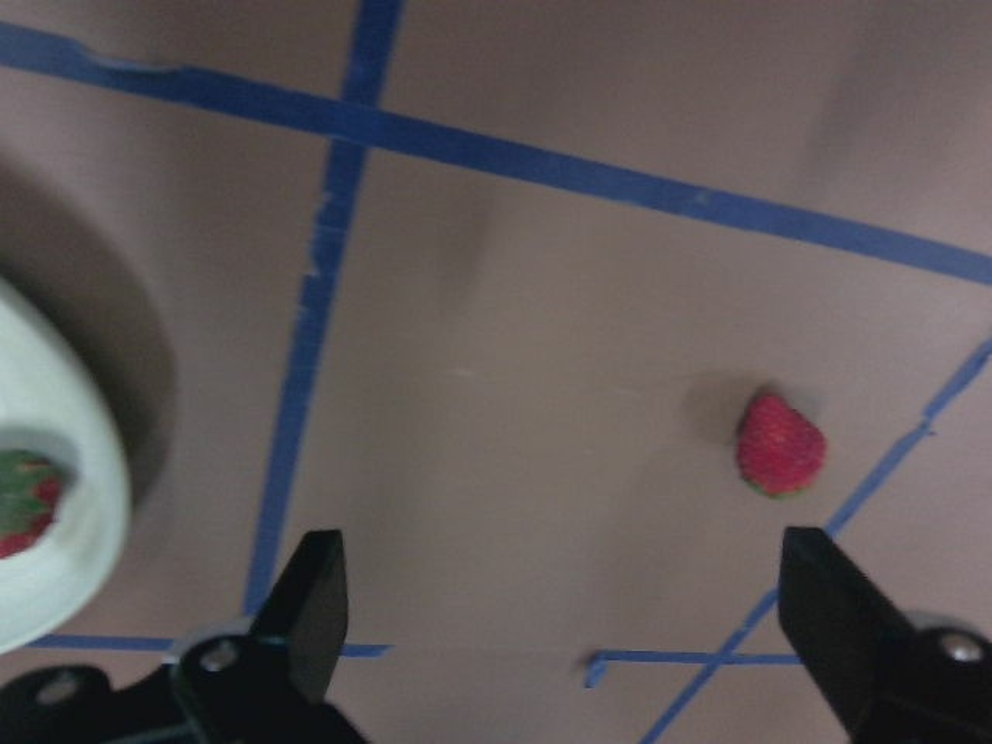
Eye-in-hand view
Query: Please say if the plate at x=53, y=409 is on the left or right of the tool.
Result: left
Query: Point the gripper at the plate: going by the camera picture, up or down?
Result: up
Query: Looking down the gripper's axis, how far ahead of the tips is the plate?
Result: approximately 4.9 centimeters
